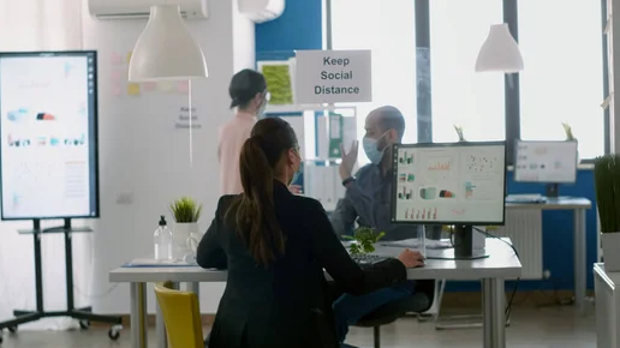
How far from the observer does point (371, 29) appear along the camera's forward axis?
773cm

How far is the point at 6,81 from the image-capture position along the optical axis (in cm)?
621

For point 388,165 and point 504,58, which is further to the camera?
point 504,58

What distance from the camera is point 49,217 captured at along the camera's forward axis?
618cm

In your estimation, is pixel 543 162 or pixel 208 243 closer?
pixel 208 243

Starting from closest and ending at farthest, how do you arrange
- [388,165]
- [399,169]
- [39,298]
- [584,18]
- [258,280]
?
[258,280] → [399,169] → [388,165] → [39,298] → [584,18]

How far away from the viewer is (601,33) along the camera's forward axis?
7579mm

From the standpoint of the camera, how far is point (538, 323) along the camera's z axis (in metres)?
6.38

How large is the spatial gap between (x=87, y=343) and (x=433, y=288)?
2.66 meters

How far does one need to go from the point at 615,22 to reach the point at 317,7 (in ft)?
12.6

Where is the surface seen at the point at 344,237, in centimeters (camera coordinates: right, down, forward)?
(14, 25, 397)

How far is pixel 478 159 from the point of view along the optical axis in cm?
355

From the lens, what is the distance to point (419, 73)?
6649 mm

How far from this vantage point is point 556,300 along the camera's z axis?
23.7 feet

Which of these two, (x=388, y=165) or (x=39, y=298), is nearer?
(x=388, y=165)

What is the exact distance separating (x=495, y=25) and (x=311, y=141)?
1511 mm

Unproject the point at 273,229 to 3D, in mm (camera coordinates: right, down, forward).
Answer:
(-108, 165, 2920)

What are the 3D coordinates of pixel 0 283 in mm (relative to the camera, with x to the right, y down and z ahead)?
(-2018, 717, 6466)

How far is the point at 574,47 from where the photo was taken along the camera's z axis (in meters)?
7.61

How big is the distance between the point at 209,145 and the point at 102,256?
1.02m

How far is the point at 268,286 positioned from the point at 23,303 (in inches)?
158

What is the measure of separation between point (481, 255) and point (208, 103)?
3256 mm

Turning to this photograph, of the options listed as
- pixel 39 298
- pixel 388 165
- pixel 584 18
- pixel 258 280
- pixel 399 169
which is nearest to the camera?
pixel 258 280
